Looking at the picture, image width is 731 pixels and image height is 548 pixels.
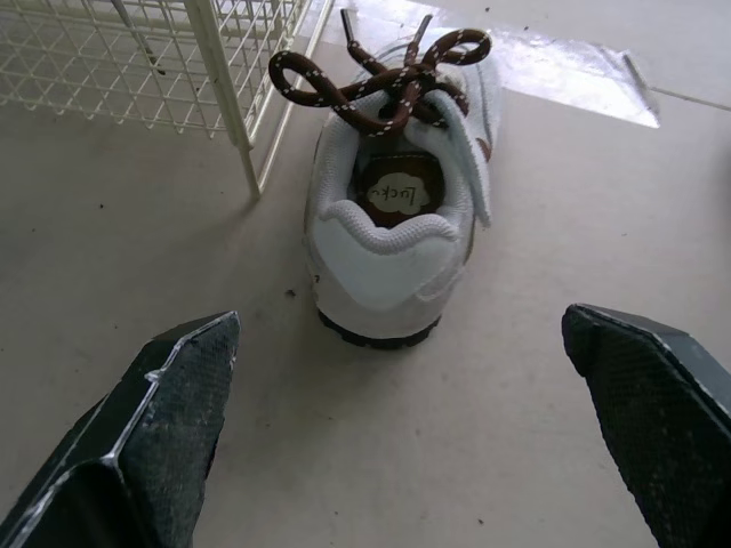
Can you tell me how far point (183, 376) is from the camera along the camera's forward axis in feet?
0.245

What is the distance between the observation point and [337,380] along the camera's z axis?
16.6cm

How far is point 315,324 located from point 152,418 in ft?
0.369

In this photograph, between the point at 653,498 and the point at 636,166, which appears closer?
the point at 653,498

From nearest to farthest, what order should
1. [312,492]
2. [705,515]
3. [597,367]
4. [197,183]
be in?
[705,515]
[597,367]
[312,492]
[197,183]

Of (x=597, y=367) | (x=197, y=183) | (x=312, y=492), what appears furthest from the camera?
(x=197, y=183)

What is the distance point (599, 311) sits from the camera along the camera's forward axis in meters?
0.090

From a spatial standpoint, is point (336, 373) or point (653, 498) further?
point (336, 373)

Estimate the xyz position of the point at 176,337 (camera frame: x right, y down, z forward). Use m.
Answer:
(-0.033, 0.011, 0.079)

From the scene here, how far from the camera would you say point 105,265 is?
18.5 cm

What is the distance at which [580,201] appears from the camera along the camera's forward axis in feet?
0.705

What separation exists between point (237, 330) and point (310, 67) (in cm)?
8.2

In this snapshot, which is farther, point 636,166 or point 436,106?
point 636,166

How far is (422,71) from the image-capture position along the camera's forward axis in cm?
14.4

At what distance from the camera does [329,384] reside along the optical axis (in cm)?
16.5

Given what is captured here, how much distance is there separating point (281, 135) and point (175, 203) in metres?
0.062

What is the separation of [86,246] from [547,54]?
0.280 metres

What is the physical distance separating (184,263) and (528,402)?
0.484 feet

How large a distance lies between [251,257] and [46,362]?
0.280 ft

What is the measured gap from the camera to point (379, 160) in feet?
0.523

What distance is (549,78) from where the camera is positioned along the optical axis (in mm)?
265

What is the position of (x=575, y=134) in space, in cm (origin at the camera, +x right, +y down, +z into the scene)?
(11.5, -7.8, 24.0)

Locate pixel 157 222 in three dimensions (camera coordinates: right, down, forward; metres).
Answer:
(-0.091, -0.024, 0.196)
